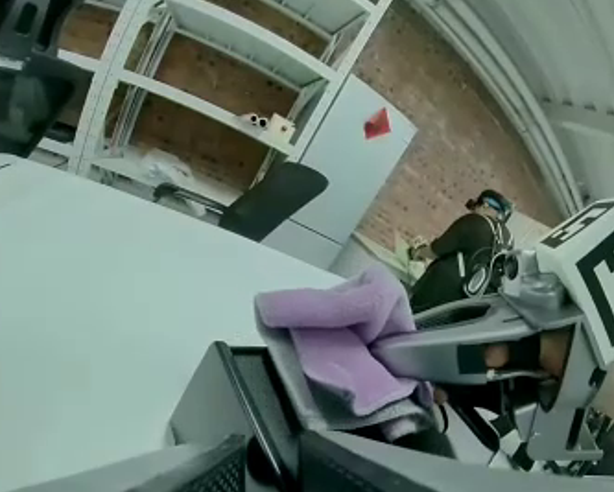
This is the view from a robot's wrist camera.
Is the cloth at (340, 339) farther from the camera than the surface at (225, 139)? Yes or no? no
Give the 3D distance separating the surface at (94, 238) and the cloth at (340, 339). 31.3 cm
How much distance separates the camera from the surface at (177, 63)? 165.3 cm
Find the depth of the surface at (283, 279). 49.1 cm
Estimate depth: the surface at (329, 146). 156.8 cm
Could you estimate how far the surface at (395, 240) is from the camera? 279.6 cm
